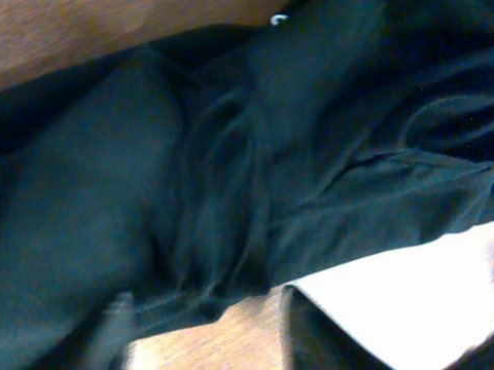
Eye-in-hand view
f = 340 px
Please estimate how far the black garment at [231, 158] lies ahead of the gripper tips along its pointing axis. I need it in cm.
10.1
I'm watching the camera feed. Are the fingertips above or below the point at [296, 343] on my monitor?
above
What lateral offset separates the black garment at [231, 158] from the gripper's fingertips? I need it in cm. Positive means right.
1.2
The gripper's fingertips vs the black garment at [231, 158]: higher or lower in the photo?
lower
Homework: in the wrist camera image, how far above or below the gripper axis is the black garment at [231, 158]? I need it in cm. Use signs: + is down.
-0.4
